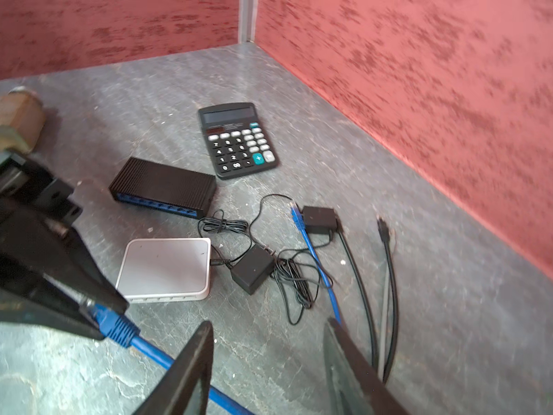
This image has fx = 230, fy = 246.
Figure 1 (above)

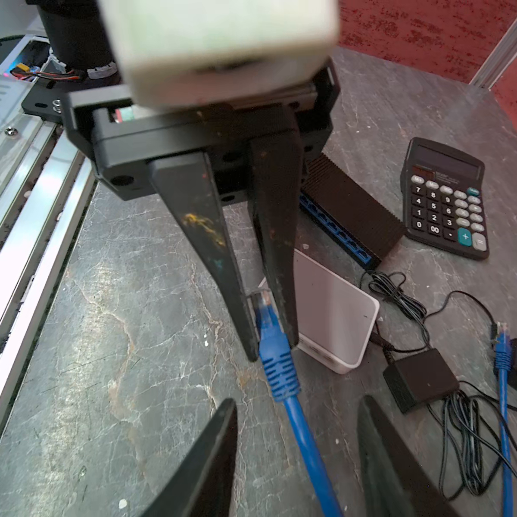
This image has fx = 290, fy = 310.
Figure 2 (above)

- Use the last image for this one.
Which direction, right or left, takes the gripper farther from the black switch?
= left
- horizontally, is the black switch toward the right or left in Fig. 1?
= left
